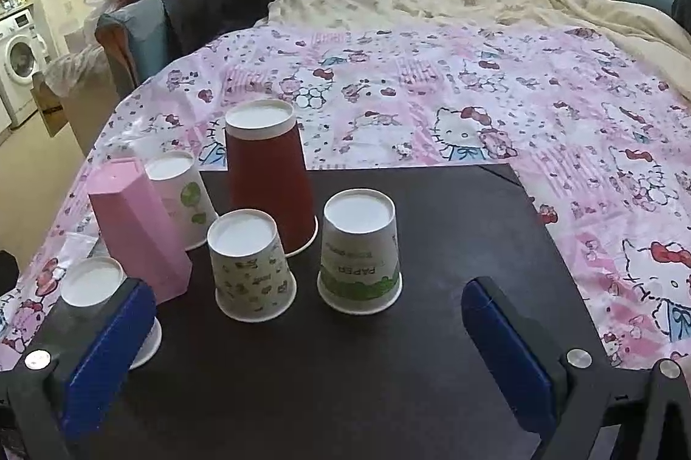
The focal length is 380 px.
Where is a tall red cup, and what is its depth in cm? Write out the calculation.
Pixel: (270, 177)
Edge pixels: (228, 186), (306, 172)
Apparent size = sqrt((306 - 228)^2 + (186 - 172)^2) = 79 px
Physical size ≈ 6.8 cm
Distance from the camera = focal length * physical size / apparent size = 380 * 6.8 / 79 = 32.7 cm
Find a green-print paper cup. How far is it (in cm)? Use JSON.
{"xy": [360, 252], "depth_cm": 25.4}
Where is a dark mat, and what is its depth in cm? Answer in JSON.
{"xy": [358, 414], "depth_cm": 21.2}
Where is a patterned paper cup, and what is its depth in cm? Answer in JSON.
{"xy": [250, 267], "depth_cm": 25.6}
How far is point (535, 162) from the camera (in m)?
0.41
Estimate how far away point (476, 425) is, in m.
0.19
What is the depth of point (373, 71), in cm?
67.0
